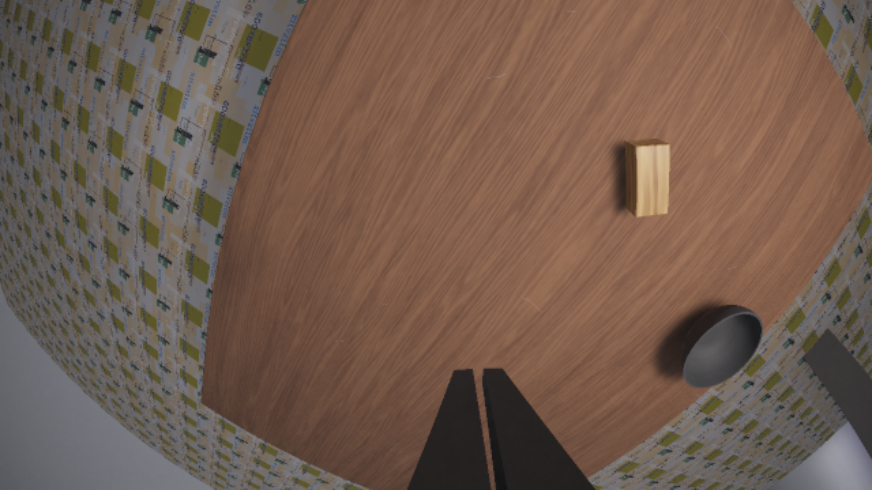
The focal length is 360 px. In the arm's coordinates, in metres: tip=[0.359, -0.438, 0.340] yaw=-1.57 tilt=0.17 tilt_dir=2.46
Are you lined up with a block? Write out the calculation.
Block: at (646, 177)
Going straight down, the gripper lands at: (479, 165)
Gap right in the image ~ 0.150 m
Gap up in the image ~ 0.005 m, ignoring height (the point only appears below the landing spot because of the viewpoint)
Image right, in the arm's axes = (cos(yaw), sin(yaw)) = (cos(-1.57), sin(-1.57)) = (0.001, -1.000)
Image up, in the arm's axes = (-sin(yaw), cos(yaw)) = (1.000, 0.001)
Move = gap right * image right + gap up * image up = 0.150 * (0.001, -1.000) + 0.005 * (1.000, 0.001) = (0.005, -0.150) m
Target = tip + move = (0.359, -0.438) + (0.005, -0.150) = (0.364, -0.588) m
Distance to move = sqrt(0.005**2 + (-0.150)**2) = 0.150 m
Lined up (within 0.02 m)? 0.150 >= 0.02, so no
